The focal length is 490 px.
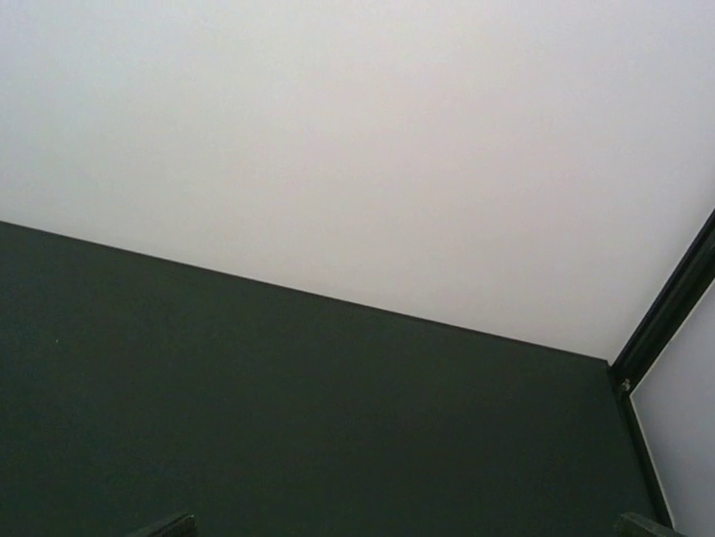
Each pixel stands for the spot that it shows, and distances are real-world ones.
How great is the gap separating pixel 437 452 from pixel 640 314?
0.318m

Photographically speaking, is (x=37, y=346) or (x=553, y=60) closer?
(x=553, y=60)

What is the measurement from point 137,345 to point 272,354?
0.142m

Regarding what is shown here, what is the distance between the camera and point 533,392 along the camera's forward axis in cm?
57.7

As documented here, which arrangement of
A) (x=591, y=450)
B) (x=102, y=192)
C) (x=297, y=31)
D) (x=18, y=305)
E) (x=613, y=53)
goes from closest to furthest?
(x=613, y=53)
(x=297, y=31)
(x=591, y=450)
(x=18, y=305)
(x=102, y=192)

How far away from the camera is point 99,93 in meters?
0.555

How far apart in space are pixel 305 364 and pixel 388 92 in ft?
1.011

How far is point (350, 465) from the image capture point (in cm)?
46.7

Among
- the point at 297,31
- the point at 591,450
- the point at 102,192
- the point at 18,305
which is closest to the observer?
the point at 297,31

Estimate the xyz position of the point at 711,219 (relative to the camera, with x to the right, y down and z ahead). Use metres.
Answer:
(0.382, -0.053, 0.492)

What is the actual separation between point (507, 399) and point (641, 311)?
20.6 centimetres

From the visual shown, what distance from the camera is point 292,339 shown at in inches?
23.09

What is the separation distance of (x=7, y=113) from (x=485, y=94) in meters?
0.543

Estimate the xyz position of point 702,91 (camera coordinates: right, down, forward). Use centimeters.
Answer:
(32.8, -16.8, 43.3)

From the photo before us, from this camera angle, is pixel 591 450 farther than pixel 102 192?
No

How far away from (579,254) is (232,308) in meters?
0.423

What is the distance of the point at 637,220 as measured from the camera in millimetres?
516

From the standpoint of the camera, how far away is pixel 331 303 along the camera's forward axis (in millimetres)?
649

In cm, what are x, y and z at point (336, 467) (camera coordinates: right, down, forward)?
(-1.8, 18.8, 46.4)

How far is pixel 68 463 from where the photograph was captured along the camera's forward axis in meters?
0.434

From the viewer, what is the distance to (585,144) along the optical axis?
48.1 cm

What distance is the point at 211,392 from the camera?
1.678 feet

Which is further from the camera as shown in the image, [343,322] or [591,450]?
[343,322]
